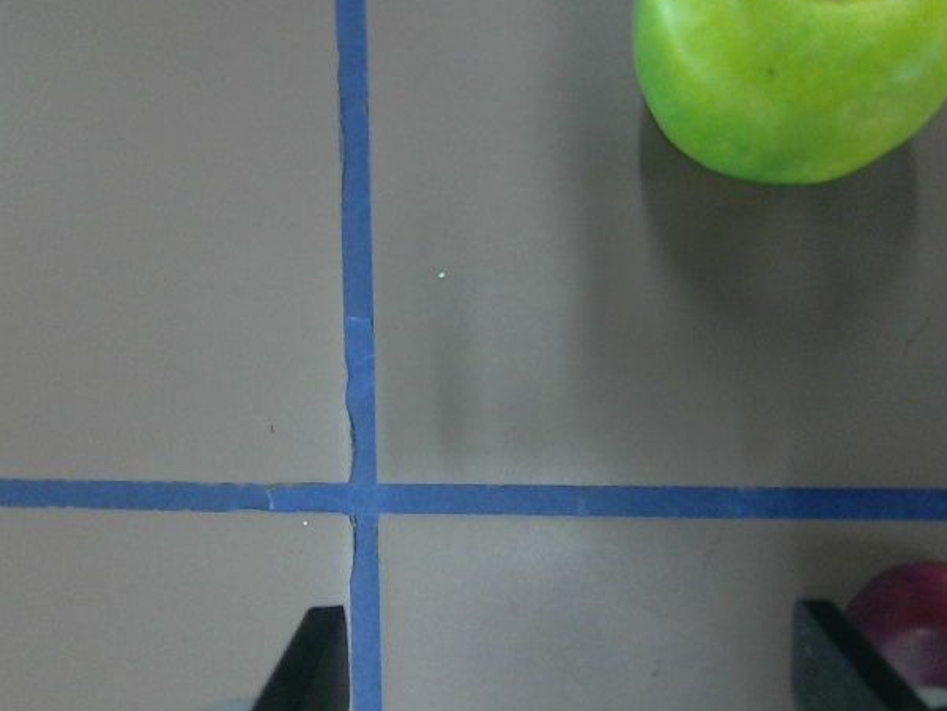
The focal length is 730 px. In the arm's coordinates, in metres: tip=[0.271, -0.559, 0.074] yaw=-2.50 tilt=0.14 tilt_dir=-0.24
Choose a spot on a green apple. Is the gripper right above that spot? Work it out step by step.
Green apple: at (804, 71)
Going straight down, the gripper lands at: (570, 535)
Offset right in the picture ≈ 0.053 m
Offset up in the picture ≈ 0.118 m
Picture right, in the arm's axes = (cos(yaw), sin(yaw)) = (cos(-2.50), sin(-2.50)) = (-0.801, -0.598)
Picture up, in the arm's axes = (-sin(yaw), cos(yaw)) = (0.598, -0.801)
Move = offset right × picture right + offset up × picture up = 0.053 × (-0.801, -0.598) + 0.118 × (0.598, -0.801) = (0.028, -0.126) m
New position = tip + move = (0.271, -0.559) + (0.028, -0.126) = (0.299, -0.685) m
Distance to move = √(0.028² + (-0.126)²) = 0.129 m
Lined up (within 0.02 m)? 0.129 ≥ 0.02, so no
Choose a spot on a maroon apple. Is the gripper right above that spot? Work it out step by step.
Maroon apple: at (946, 623)
Going straight down, the gripper lands at: (570, 535)
Offset right in the picture ≈ 0.091 m
Offset up in the picture ≈ -0.008 m
Picture right, in the arm's axes = (cos(yaw), sin(yaw)) = (cos(-2.50), sin(-2.50)) = (-0.801, -0.598)
Picture up, in the arm's axes = (-sin(yaw), cos(yaw)) = (0.598, -0.801)
Move = offset right × picture right + offset up × picture up = 0.091 × (-0.801, -0.598) + (-0.008) × (0.598, -0.801) = (-0.078, -0.048) m
New position = tip + move = (0.271, -0.559) + (-0.078, -0.048) = (0.193, -0.607) m
Distance to move = √((-0.078)² + (-0.048)²) = 0.092 m
Lined up (within 0.02 m)? 0.092 ≥ 0.02, so no
